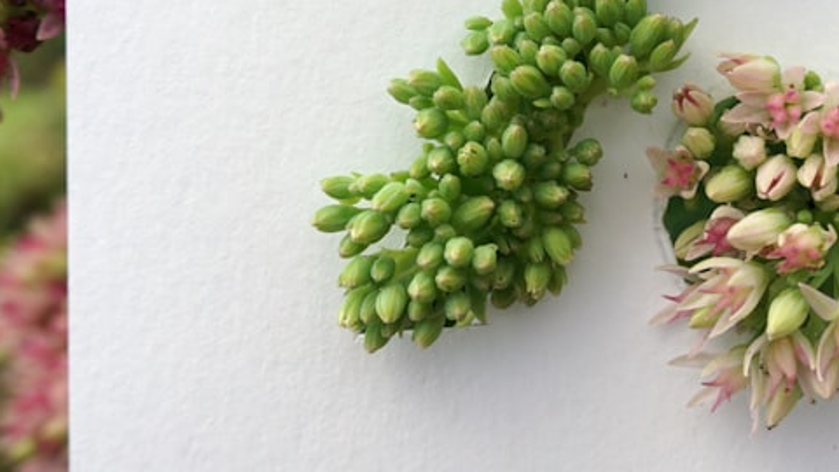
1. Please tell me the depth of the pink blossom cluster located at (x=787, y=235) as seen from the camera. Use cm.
18.6 centimeters
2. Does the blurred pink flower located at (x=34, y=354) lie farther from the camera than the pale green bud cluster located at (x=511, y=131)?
Yes
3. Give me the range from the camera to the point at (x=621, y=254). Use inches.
7.8 inches
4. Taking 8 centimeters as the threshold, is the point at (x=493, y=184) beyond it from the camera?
Yes
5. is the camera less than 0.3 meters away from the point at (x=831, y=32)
Yes
